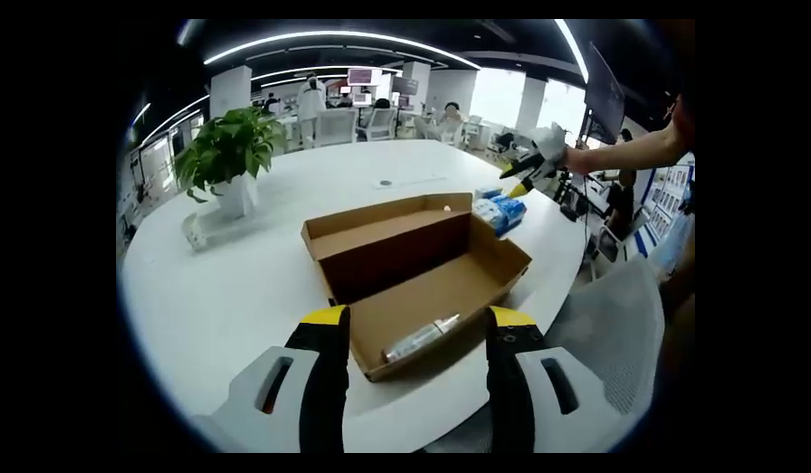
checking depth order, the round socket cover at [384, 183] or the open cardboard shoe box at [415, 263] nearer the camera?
the open cardboard shoe box
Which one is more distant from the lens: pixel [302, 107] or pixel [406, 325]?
pixel [302, 107]
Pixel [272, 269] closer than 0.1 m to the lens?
no
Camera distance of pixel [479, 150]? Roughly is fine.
4.25 m
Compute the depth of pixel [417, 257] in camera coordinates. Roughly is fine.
0.33 m
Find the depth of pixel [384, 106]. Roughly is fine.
2.28 m
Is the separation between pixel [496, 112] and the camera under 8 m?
yes
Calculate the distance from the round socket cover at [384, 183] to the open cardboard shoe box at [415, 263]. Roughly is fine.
0.36 m
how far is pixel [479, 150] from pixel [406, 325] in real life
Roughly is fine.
4.78 m
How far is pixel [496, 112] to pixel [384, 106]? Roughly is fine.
3.52 m
